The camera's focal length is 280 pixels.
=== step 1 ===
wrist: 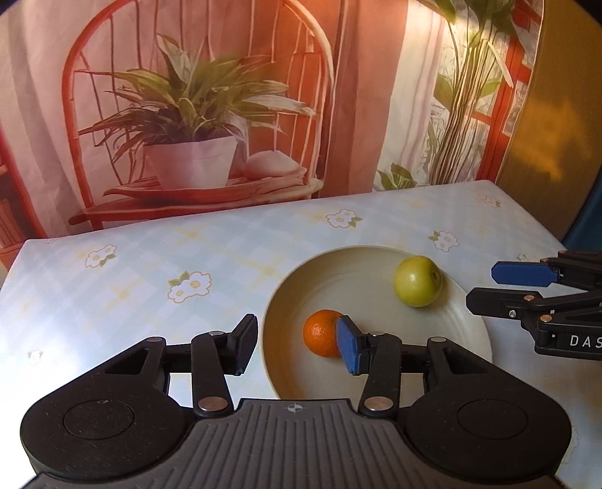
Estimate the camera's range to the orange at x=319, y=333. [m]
0.197 metres
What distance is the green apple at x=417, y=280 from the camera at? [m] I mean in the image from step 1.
0.229 metres
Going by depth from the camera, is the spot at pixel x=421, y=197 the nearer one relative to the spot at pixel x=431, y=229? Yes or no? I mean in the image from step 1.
No
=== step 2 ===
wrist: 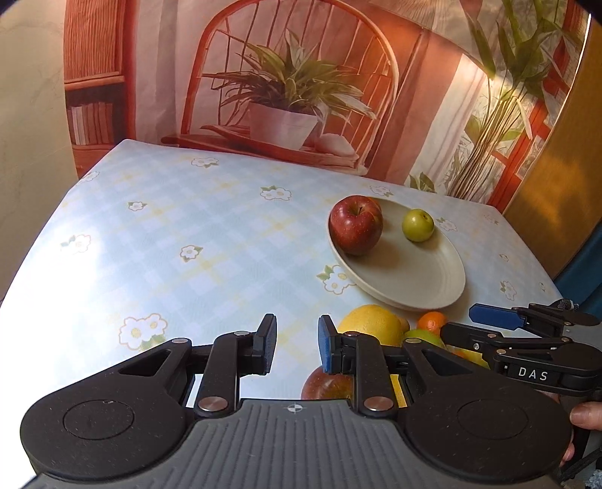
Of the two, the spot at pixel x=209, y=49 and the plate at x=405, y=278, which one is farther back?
The spot at pixel x=209, y=49
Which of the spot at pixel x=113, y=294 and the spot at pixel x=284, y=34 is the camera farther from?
The spot at pixel x=284, y=34
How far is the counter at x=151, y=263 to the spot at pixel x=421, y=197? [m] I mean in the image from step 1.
0.393 metres
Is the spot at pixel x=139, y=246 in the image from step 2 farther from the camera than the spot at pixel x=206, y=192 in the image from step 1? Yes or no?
No
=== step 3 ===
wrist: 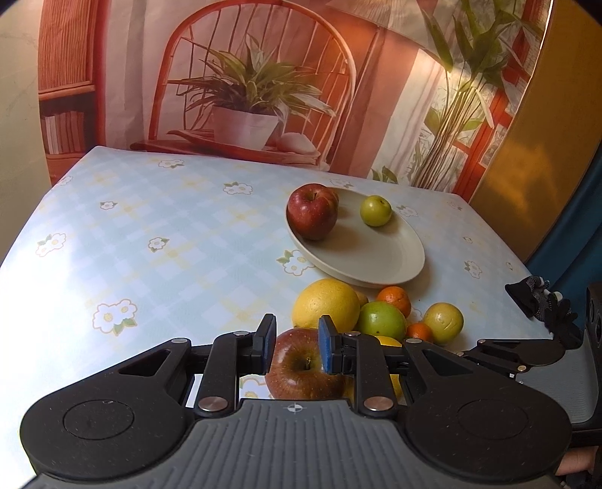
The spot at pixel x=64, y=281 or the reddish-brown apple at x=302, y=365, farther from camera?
The spot at pixel x=64, y=281
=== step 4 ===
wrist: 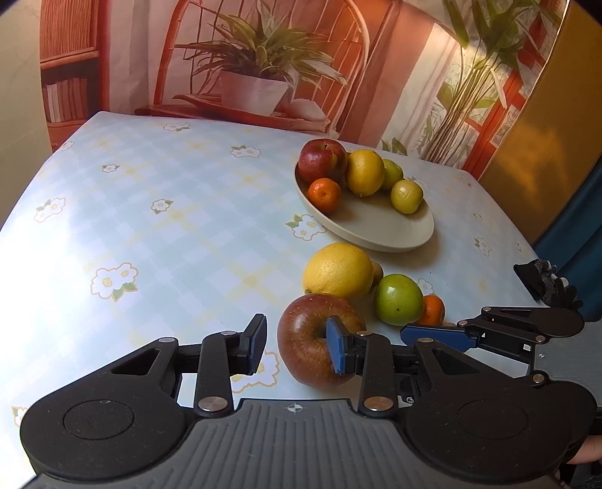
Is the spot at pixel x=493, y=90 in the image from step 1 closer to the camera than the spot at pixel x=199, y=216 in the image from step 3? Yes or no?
No
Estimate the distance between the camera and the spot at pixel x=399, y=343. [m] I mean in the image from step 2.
0.212 metres
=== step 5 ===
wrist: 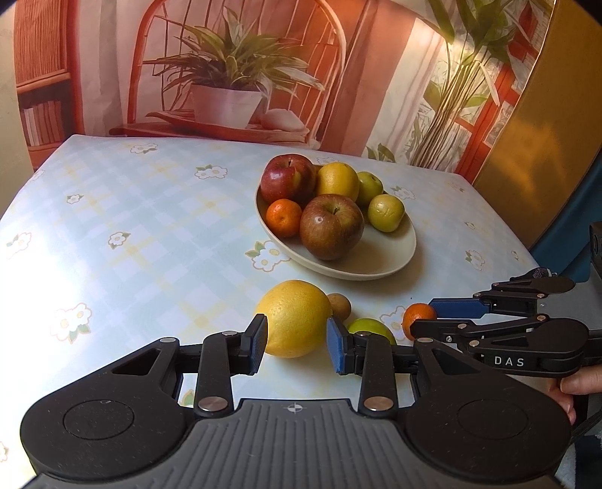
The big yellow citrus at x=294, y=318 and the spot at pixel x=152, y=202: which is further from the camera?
The spot at pixel x=152, y=202
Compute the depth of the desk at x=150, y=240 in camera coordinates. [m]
0.263 metres
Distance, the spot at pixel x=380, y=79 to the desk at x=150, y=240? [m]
0.530 metres
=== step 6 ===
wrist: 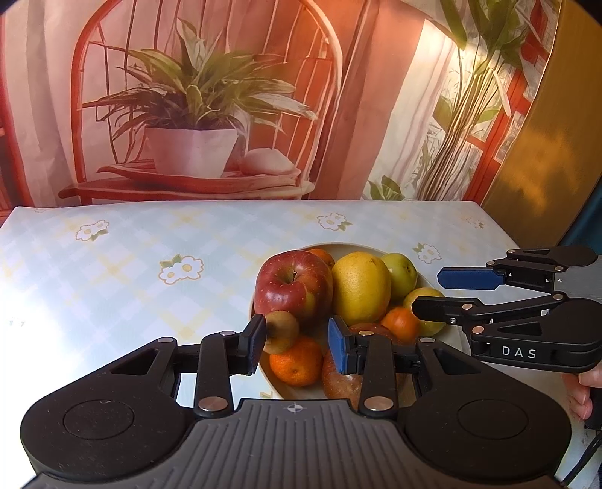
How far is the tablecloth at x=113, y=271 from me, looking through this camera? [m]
0.241 metres
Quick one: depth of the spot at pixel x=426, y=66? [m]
0.363 metres
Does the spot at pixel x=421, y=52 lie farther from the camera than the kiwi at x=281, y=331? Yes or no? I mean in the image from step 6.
Yes
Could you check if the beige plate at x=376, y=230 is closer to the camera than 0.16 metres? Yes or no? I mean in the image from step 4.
No
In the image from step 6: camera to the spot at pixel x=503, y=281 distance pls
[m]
0.174 metres
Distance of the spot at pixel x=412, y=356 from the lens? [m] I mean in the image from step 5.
0.090 metres
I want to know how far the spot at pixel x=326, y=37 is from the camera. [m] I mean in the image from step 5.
0.408 metres
